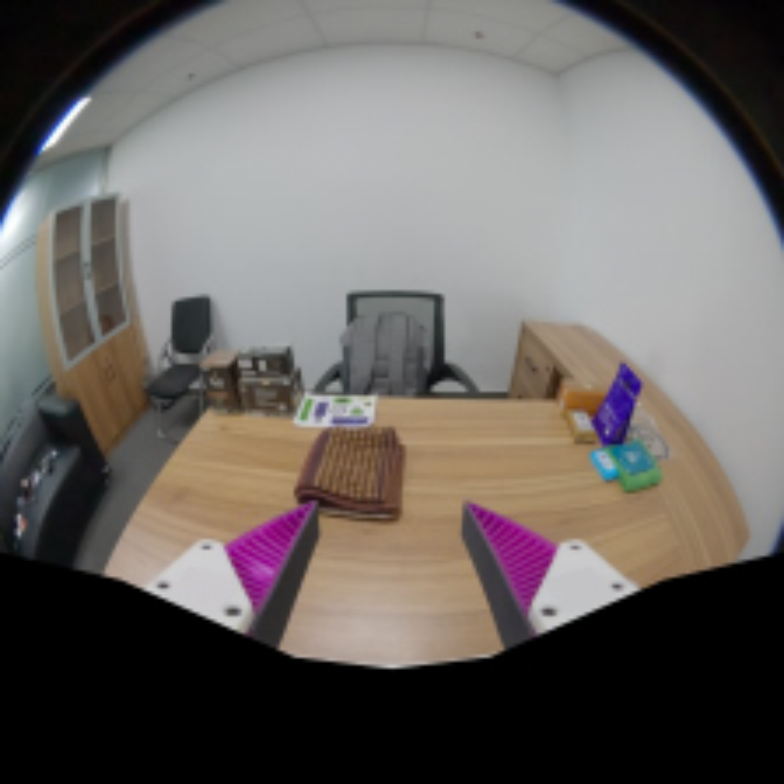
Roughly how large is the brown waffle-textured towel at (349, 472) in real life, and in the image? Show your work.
Physical span ≈ 17.8 cm
Edge pixels: (302, 472), (400, 472)
Apparent span = 400 − 302 = 98 px
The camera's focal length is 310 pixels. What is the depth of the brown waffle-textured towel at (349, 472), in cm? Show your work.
Depth = focal length × physical span / apparent span = 310 × 17.8 / 98 = 56.3 cm
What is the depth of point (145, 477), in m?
1.337
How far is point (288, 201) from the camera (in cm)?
144.1
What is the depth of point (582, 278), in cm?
146.7
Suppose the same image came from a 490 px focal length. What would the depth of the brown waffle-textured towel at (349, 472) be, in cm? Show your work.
Depth = focal length × physical span / apparent span = 490 × 17.8 / 98 = 89.0 cm
